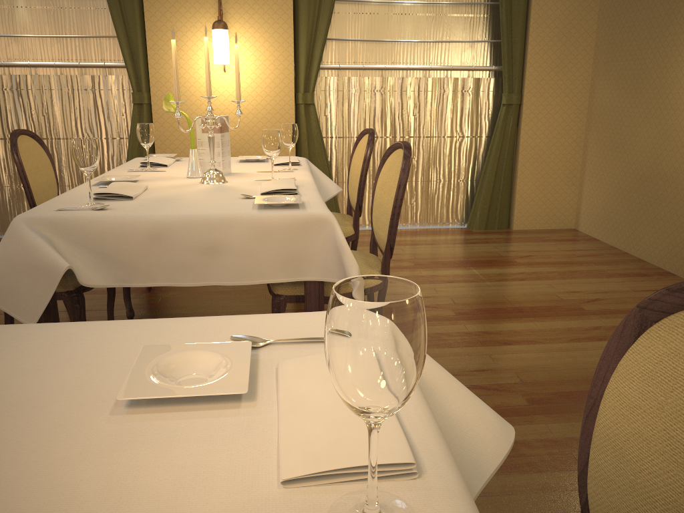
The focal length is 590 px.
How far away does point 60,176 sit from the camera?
186 inches

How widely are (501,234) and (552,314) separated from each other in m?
1.83

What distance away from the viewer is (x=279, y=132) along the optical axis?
2.48 metres

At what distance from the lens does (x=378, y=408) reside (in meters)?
0.49

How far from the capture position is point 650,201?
4.10 metres

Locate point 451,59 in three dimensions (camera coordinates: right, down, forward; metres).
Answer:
(0.90, -1.62, 4.88)

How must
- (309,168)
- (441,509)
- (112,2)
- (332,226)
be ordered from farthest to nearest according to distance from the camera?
(112,2) → (309,168) → (332,226) → (441,509)

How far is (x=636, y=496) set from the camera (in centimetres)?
71

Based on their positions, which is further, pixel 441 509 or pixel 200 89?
pixel 200 89

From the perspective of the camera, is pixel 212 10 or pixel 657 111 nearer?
pixel 657 111

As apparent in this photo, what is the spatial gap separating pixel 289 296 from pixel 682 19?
10.7 ft

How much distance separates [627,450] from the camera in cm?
74

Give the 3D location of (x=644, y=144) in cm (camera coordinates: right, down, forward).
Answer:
(212, -78, 414)

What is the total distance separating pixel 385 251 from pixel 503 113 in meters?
3.05

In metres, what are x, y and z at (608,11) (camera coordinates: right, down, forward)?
(2.04, -1.88, 4.54)

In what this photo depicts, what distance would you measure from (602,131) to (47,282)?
13.9 ft

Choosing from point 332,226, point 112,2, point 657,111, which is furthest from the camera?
point 112,2

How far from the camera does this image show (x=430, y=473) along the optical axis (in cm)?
62

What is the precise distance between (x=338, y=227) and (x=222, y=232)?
39 centimetres

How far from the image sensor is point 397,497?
1.91 ft

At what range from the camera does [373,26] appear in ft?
15.5

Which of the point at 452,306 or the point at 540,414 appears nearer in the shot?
the point at 540,414

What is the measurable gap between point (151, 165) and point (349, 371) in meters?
2.87
